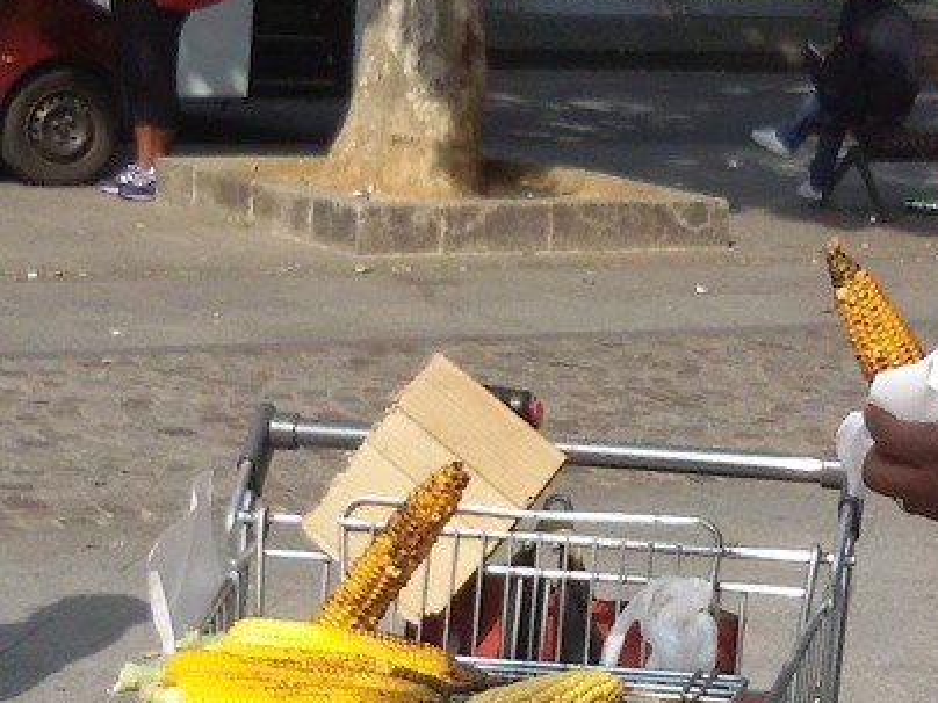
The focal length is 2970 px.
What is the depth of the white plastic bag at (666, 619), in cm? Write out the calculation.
Edges: (602, 646), (717, 646)
Real size ≈ 13.8 cm
Size in the image = 717 - 602 = 115 px
Depth = focal length × real size / size in the image = 2970 × 13.8 / 115 = 356.4 cm
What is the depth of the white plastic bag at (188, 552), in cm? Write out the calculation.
Edges: (207, 473), (165, 654)
Real size ≈ 20.2 cm
Size in the image = √((207 - 165)² + (654 - 473)²) = 186 px
Depth = focal length × real size / size in the image = 2970 × 20.2 / 186 = 322.5 cm
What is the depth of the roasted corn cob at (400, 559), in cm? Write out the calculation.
Edges: (460, 463), (338, 630)
Real size ≈ 21.9 cm
Size in the image = √((460 - 338)² + (630 - 463)²) = 207 px
Depth = focal length × real size / size in the image = 2970 × 21.9 / 207 = 314.2 cm
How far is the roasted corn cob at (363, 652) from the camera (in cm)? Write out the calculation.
Edges: (212, 636), (485, 683)
Real size ≈ 27.9 cm
Size in the image = √((485 - 212)² + (683 - 636)²) = 277 px
Depth = focal length × real size / size in the image = 2970 × 27.9 / 277 = 299.1 cm
